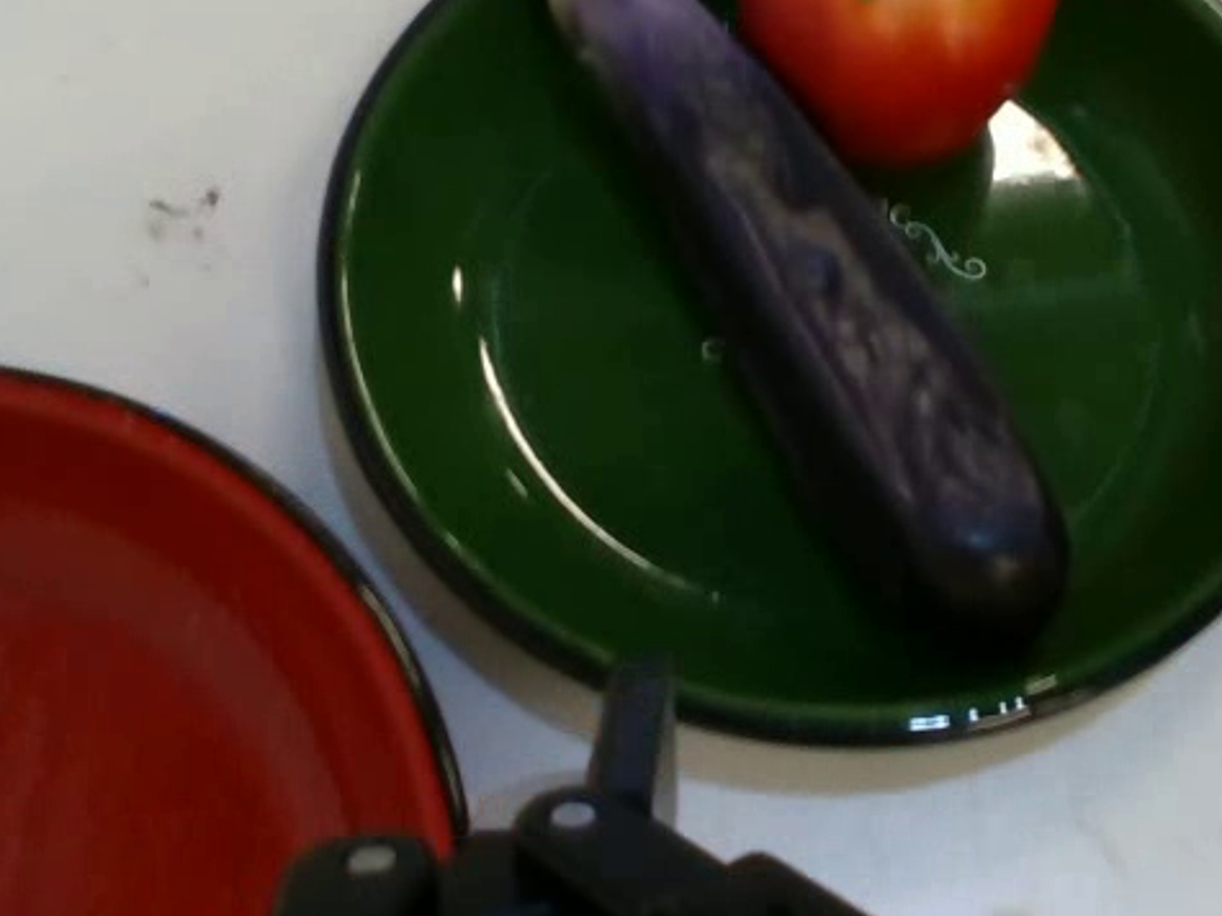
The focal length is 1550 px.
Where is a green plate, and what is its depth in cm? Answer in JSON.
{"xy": [556, 436], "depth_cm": 35.2}
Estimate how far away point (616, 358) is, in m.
0.361
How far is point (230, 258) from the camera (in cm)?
37.5
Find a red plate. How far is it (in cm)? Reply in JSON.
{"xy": [163, 693], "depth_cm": 32.2}
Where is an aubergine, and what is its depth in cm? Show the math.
Pixel: (888, 418)
Endpoints: (705, 300), (882, 206)
Size in the image = √((882 − 705)² + (300 − 206)²) = 200 px
Physical size ≈ 4.4 cm
Distance = focal length × physical size ÷ size in the image = 1550 × 4.4 ÷ 200 = 34.1 cm
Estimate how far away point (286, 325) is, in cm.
36.7
